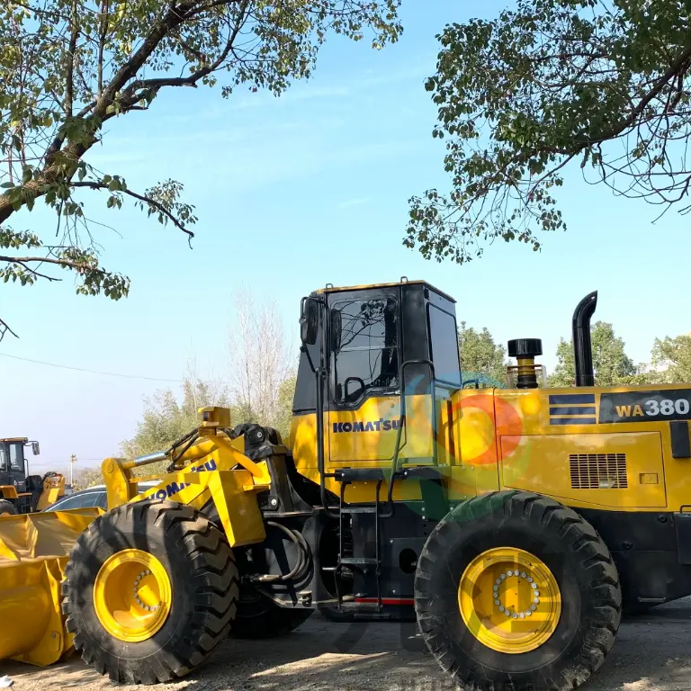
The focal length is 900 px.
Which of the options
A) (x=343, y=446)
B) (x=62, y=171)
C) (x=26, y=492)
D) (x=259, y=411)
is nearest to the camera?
(x=62, y=171)

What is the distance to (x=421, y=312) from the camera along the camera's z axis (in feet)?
23.2

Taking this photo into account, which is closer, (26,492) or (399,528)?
(399,528)

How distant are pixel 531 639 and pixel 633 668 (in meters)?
1.17

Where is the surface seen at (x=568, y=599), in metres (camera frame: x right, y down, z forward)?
(1.49, 1.70, 6.05)

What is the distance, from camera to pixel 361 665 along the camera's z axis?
7274mm

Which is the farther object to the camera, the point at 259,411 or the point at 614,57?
the point at 259,411

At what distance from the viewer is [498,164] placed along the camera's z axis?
7.88m

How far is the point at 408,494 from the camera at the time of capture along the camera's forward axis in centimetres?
684

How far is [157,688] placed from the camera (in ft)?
22.3

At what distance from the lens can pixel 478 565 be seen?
6.27 m

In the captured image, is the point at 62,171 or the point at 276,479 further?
the point at 276,479

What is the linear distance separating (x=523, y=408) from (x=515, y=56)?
352 centimetres

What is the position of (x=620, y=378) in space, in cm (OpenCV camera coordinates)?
(1464, 174, 4772)

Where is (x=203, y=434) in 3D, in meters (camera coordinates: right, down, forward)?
(-1.23, 0.77, 7.78)

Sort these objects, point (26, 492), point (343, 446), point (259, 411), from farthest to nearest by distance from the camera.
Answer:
point (259, 411)
point (26, 492)
point (343, 446)

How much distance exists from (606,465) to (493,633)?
4.92 ft

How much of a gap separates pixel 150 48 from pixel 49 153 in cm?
194

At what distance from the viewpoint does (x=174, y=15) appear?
323 inches

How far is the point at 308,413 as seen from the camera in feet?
23.9

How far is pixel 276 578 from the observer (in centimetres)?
725

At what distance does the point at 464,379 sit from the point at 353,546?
179cm

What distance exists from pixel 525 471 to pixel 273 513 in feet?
6.71
